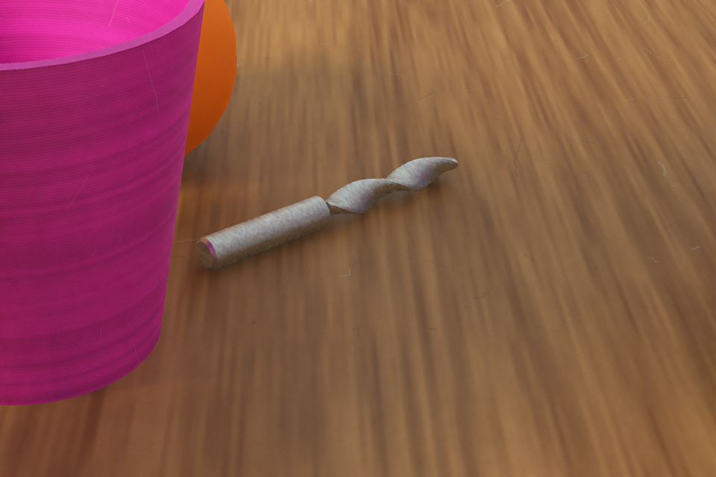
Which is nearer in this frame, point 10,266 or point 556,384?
point 10,266

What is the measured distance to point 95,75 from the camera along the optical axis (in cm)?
23.8

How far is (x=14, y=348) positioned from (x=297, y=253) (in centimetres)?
8.8

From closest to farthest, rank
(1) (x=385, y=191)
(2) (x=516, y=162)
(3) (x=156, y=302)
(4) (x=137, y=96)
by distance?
(4) (x=137, y=96) < (3) (x=156, y=302) < (1) (x=385, y=191) < (2) (x=516, y=162)

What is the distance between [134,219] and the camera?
0.264m

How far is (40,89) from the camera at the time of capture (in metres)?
0.234

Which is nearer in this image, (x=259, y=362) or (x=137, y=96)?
(x=137, y=96)

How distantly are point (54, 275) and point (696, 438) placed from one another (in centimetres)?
13.3

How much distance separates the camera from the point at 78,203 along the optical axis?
0.252 meters

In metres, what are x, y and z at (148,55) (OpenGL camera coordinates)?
(-0.038, 0.033, -0.245)

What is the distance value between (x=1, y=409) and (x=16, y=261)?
3.9 centimetres

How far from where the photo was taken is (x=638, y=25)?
48.9 cm

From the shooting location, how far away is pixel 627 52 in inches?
18.29

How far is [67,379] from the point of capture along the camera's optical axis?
277 millimetres

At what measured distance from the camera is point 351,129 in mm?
402

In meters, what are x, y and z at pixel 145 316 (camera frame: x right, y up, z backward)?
(-0.045, -0.017, -0.285)

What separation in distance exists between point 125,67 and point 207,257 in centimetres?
9.0

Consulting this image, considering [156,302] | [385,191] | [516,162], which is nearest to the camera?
[156,302]

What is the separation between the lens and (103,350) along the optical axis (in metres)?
0.278

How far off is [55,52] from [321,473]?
0.116 metres

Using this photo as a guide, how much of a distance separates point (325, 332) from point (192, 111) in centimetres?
7.7

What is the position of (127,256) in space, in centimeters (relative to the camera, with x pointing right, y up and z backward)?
(-4.6, -0.4, -26.8)
